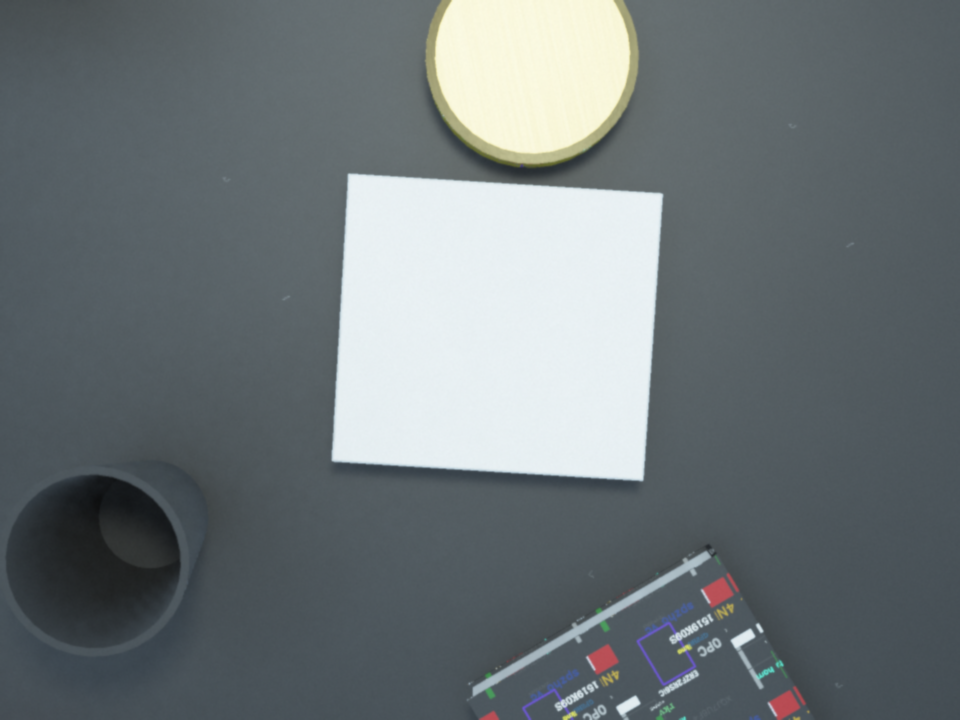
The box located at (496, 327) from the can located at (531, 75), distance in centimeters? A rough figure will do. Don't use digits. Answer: ten centimetres
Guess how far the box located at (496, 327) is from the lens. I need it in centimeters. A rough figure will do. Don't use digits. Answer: sixty-nine centimetres
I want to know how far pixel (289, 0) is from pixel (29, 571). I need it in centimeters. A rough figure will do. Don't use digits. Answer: twenty-six centimetres
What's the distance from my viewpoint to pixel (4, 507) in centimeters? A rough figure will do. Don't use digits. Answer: seventy-two centimetres
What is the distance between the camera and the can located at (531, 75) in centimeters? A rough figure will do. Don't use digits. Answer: sixty-eight centimetres
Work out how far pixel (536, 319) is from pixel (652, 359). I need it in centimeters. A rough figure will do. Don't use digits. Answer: six centimetres
